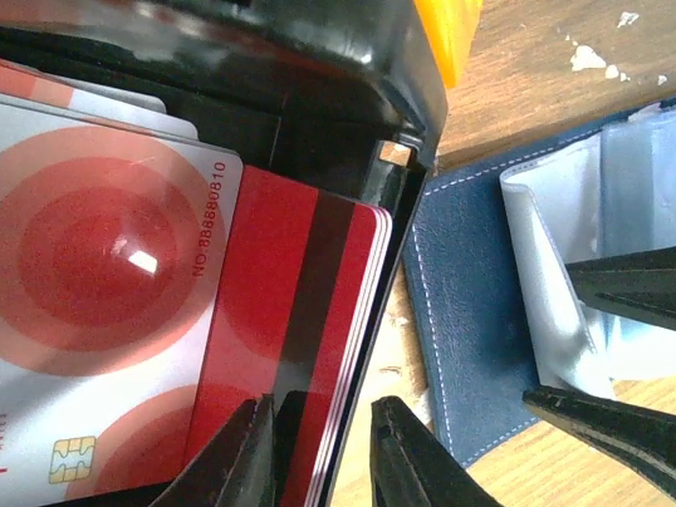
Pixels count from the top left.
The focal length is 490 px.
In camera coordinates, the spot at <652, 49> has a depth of 16 centimeters.
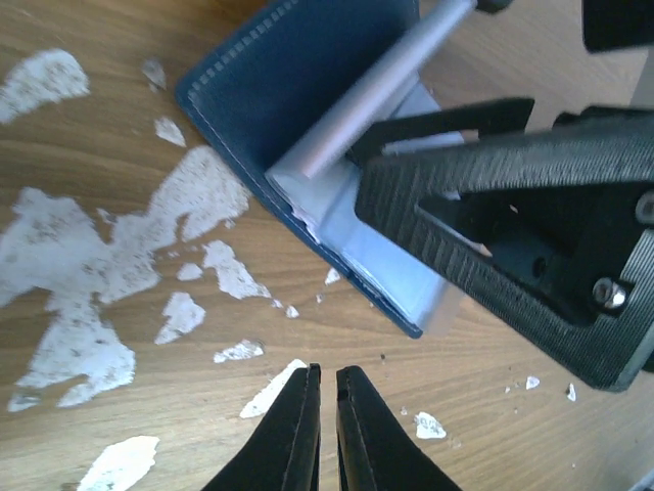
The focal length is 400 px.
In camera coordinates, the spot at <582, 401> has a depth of 33 centimeters.
